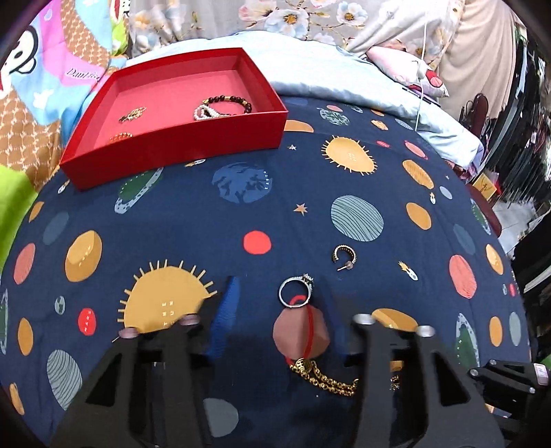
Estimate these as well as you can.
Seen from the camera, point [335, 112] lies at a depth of 0.314 metres.
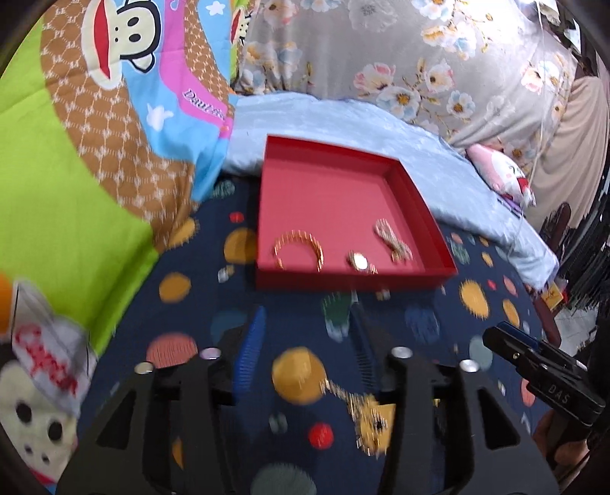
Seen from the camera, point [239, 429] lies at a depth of 0.130 metres.
